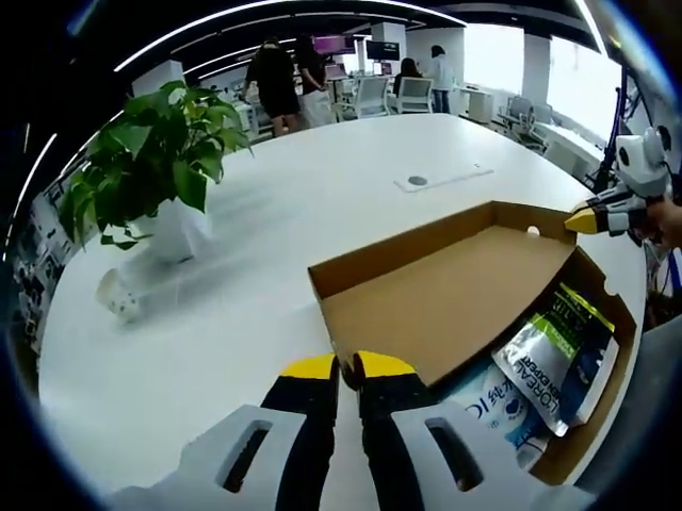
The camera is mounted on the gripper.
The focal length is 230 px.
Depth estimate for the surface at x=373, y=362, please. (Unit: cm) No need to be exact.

10 centimeters

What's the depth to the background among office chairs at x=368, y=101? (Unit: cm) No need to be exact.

218 centimeters

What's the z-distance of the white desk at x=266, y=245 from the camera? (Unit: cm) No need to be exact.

35 centimeters

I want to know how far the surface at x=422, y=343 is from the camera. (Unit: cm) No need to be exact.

15 centimeters

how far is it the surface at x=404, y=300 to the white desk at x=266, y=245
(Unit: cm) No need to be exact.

24 centimeters

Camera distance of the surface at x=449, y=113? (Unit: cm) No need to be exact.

290 centimeters

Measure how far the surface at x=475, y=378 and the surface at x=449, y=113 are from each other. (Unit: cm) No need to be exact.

397 centimeters

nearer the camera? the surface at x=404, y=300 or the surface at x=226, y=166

the surface at x=404, y=300

